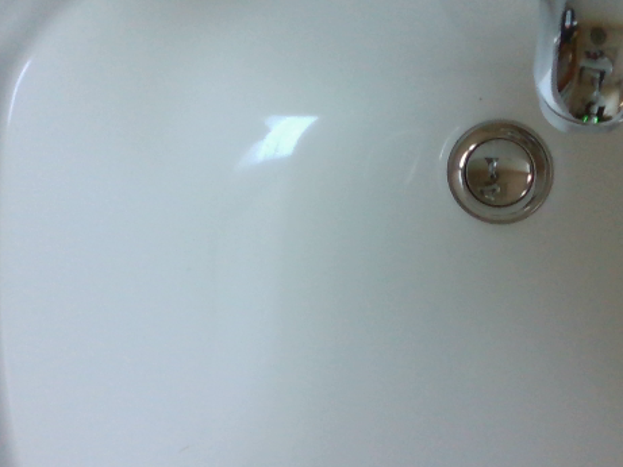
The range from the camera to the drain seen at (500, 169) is 43.4 cm.
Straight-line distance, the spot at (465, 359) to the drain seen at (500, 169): 10.3 cm.
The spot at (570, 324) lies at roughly 42.8 cm from the camera.
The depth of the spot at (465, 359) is 43.2 cm.
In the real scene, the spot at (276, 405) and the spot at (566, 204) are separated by 18.8 cm, point to point.
